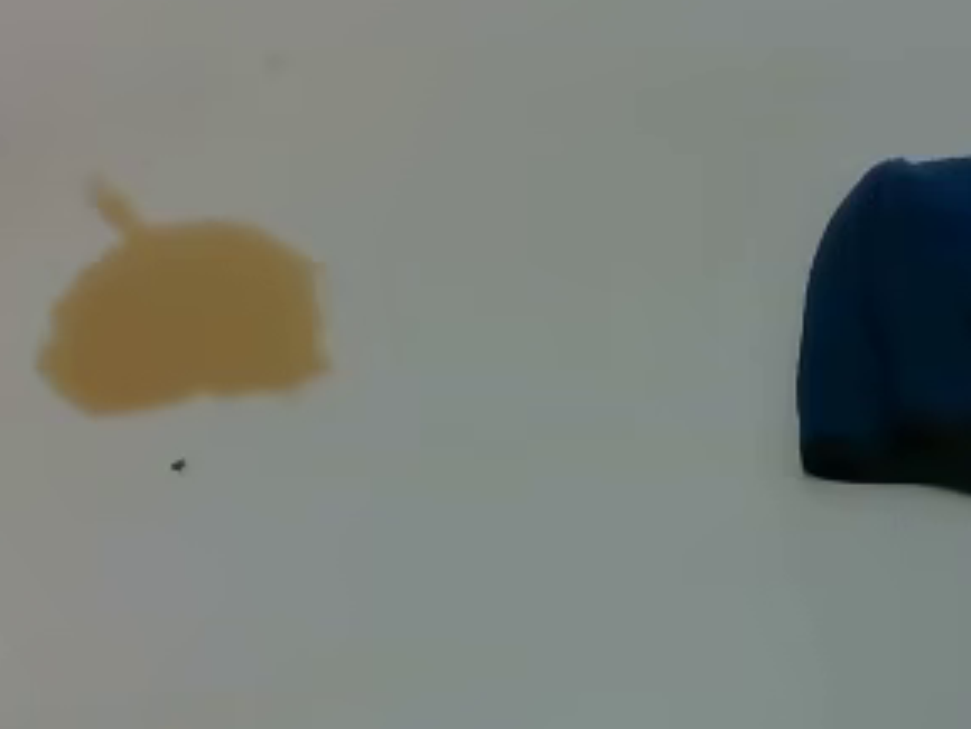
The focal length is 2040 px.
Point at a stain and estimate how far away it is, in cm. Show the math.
Position in the image: (193, 310)
Edge pixels: (69, 290), (327, 364)
Size in the image = √((327 − 69)² + (364 − 290)²) = 268 px
True size ≈ 8.5 cm
Distance from the camera = focal length × true size ÷ size in the image = 2040 × 8.5 ÷ 268 = 64.7 cm
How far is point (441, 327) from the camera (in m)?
0.611
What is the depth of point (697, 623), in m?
0.554
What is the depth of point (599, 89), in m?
0.661
